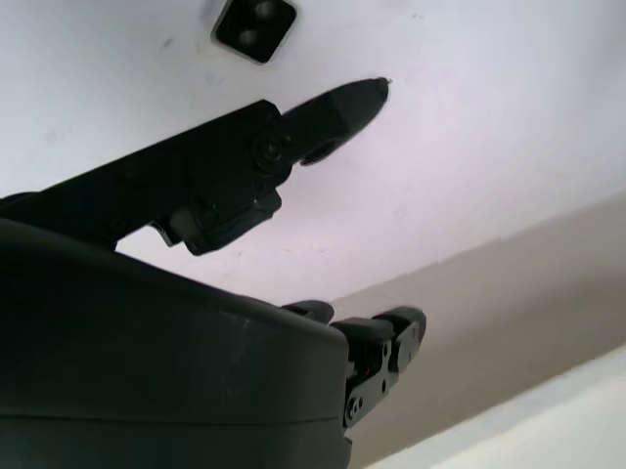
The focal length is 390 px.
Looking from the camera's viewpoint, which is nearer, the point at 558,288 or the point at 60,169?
the point at 60,169

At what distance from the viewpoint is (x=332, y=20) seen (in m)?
0.252

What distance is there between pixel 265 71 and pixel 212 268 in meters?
0.254

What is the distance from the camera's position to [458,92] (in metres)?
0.350

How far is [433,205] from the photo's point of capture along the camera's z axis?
0.512 m

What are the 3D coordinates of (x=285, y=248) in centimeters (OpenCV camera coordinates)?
(-4.4, 1.6, 46.7)

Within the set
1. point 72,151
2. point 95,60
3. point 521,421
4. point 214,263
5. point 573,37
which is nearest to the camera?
point 95,60

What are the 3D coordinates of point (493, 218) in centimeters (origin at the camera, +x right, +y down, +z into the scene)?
(27.6, -2.7, 61.3)

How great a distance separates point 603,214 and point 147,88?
82.7 cm

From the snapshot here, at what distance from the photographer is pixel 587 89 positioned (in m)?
0.415

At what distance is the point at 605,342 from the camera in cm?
71.2

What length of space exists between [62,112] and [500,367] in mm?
733

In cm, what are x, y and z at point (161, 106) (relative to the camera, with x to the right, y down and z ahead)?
(-10.9, -8.9, 26.1)

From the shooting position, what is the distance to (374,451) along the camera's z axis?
0.622m

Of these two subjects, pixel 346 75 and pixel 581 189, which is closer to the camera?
pixel 346 75

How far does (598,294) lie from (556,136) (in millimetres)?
429

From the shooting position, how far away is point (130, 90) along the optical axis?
24.5cm

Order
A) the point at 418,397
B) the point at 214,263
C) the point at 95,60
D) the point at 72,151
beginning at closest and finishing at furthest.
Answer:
1. the point at 95,60
2. the point at 72,151
3. the point at 214,263
4. the point at 418,397

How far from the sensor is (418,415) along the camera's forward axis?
0.653m

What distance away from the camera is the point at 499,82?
0.358 meters

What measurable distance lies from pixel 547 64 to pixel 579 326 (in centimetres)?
56.2

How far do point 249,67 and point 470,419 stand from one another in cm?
55.3

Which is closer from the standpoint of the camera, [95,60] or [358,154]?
[95,60]
